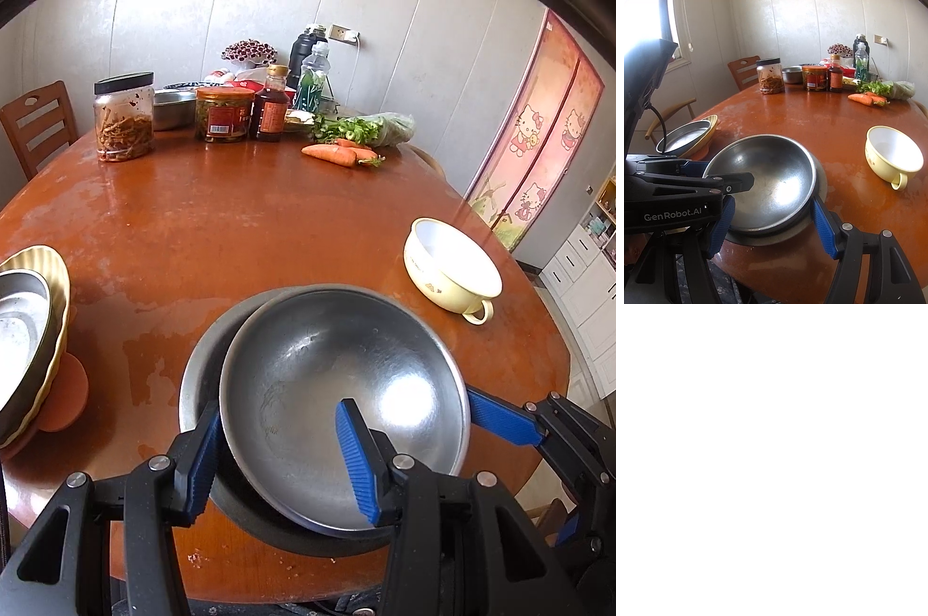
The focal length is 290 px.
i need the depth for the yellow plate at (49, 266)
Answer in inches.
5.3 inches
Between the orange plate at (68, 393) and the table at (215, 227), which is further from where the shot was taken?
the table
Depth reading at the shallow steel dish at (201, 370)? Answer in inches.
4.9 inches
